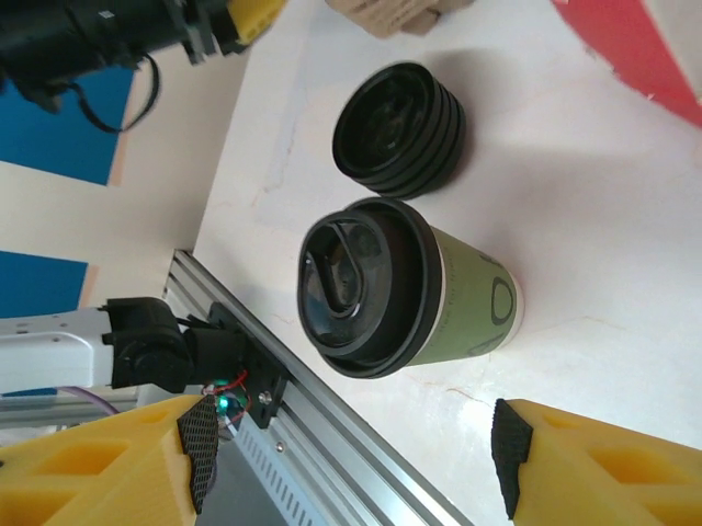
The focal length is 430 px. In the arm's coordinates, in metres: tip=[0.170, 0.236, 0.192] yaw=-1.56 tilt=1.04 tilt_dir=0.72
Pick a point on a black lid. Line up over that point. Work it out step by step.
Black lid: pixel (368, 287)
Spot straight below the gripper: (626, 393)
Gap right in the image ≈ -0.062 m
Gap up in the image ≈ 0.047 m
Image right, in the arm's axes = (cos(yaw), sin(yaw)) = (cos(-1.56), sin(-1.56)) = (0.011, -1.000)
Image up, in the arm's axes = (-sin(yaw), cos(yaw)) = (1.000, 0.011)
Move = gap right × image right + gap up × image up = -0.062 × (0.011, -1.000) + 0.047 × (1.000, 0.011) = (0.046, 0.063) m
New position = tip + move = (0.170, 0.236) + (0.046, 0.063) = (0.216, 0.299) m
Length of the move = √(0.046² + 0.063²) = 0.078 m
Lined up before moving (within 0.02 m)? 0.078 ≥ 0.02, so no
